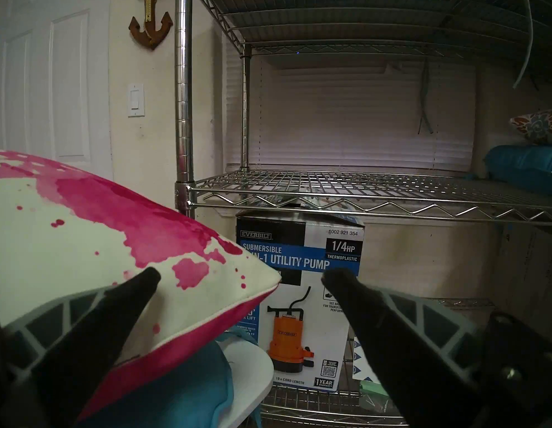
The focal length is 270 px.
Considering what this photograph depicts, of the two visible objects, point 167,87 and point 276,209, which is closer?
point 276,209

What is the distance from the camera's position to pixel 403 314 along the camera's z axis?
0.08 meters

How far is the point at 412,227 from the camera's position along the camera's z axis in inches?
34.82

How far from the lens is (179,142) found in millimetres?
377

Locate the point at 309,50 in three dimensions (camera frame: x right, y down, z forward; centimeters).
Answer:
(10.2, -45.8, 73.4)

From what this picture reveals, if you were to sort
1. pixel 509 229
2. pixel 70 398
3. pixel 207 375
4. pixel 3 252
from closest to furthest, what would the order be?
pixel 70 398
pixel 3 252
pixel 207 375
pixel 509 229

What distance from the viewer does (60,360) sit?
0.185ft

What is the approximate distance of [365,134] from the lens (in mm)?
908

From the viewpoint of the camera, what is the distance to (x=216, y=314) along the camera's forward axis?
0.14 meters

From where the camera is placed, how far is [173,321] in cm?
12.0

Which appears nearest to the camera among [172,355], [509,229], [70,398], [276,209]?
[70,398]

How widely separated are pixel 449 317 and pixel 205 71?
94.8cm

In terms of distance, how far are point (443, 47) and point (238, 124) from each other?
2.111 ft

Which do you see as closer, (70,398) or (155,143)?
(70,398)

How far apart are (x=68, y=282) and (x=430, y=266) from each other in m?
1.02

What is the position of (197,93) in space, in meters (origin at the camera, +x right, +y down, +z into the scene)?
(-0.254, -0.400, 0.851)

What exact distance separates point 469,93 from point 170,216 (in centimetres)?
104.4

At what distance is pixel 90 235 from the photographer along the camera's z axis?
11.1 cm

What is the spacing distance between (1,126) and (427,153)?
184.4 centimetres

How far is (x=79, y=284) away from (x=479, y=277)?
112.3 centimetres

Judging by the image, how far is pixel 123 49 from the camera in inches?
32.95

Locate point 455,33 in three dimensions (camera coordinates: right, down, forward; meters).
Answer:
(0.440, -0.428, 0.573)

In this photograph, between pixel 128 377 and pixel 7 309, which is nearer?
pixel 7 309
